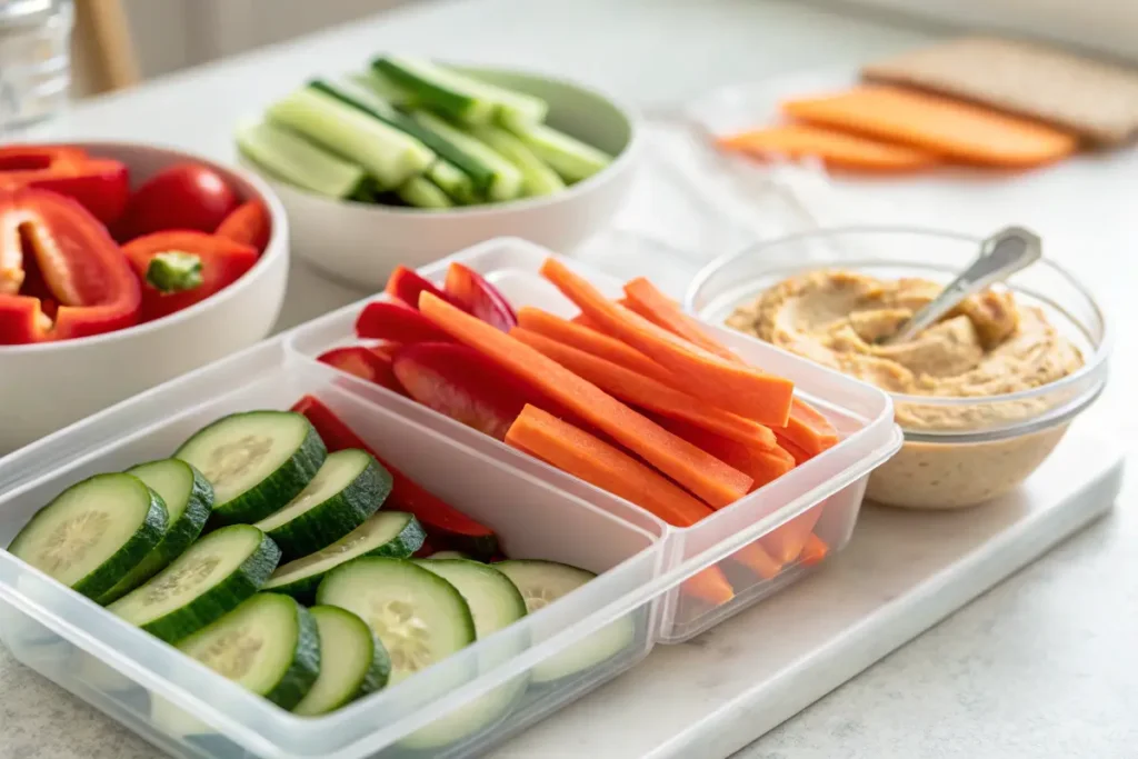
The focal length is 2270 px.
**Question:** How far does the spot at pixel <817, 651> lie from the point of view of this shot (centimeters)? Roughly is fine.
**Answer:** ~56 cm

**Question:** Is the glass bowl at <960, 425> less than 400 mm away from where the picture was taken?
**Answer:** no

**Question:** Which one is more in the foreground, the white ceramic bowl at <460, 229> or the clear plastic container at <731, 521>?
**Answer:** the clear plastic container

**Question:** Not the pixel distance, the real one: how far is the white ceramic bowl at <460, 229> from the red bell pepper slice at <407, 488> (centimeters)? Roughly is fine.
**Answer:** ~15 cm

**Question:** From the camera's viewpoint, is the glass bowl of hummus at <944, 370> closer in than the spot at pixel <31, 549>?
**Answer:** no

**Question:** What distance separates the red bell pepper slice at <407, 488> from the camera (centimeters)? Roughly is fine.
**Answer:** ~58 cm

